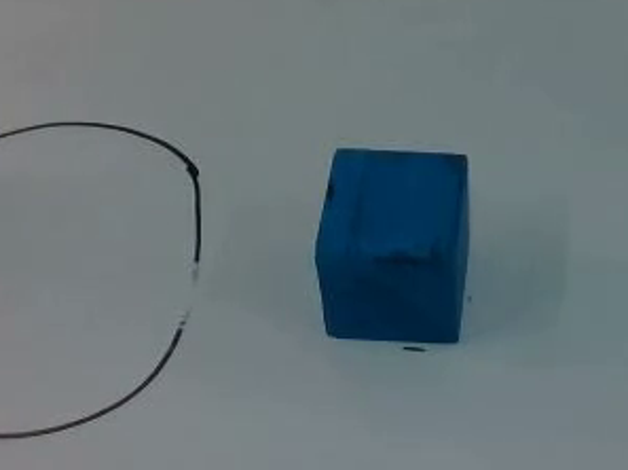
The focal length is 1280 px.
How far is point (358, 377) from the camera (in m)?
0.47
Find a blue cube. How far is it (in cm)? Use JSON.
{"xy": [394, 233], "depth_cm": 44.5}
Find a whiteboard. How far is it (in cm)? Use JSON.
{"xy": [79, 102], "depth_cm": 57.1}
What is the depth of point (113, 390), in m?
0.47
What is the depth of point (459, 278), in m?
0.47
